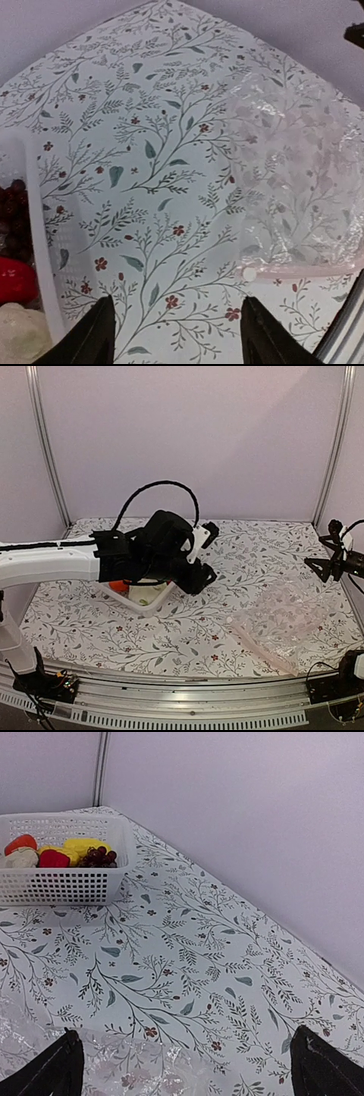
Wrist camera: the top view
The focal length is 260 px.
sideways offset the zipper near x=312, y=271 vs gripper
I need it in mm. right 177
Approach-axis distance from fingertips to the bag near x=302, y=182, please. I need it in mm. 255
How much left-right adjustment before the fingers are lined up with the bag near x=302, y=182, in mm? right 183
How far does the zipper near x=312, y=271 lie from the point of view of this shot, in mm? 294
